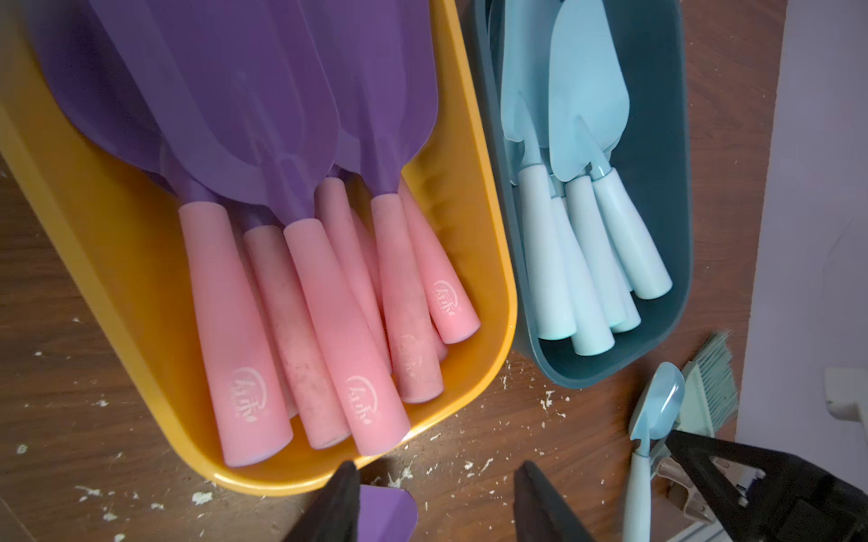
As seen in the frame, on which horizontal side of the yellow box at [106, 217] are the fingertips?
right
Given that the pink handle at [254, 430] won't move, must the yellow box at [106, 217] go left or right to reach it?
right
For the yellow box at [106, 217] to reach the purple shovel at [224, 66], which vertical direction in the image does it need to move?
up
